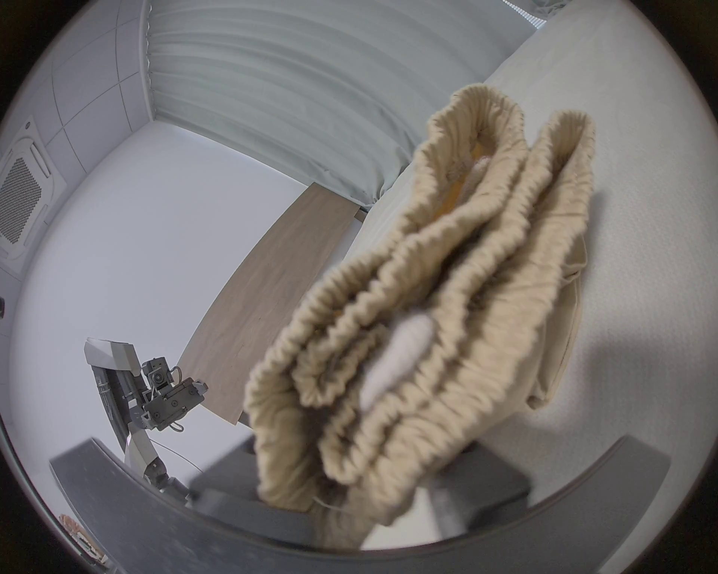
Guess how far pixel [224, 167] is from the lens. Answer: 111.1 centimeters.
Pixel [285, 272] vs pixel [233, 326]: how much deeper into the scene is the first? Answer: 17.9 centimeters.
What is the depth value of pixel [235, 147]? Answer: 112.6 centimeters.
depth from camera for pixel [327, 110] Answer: 82.4 centimeters.
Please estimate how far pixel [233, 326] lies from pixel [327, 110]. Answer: 124.4 centimeters.
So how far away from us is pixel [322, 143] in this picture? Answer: 101.9 centimeters.
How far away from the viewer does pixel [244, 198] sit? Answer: 110.3 centimeters.
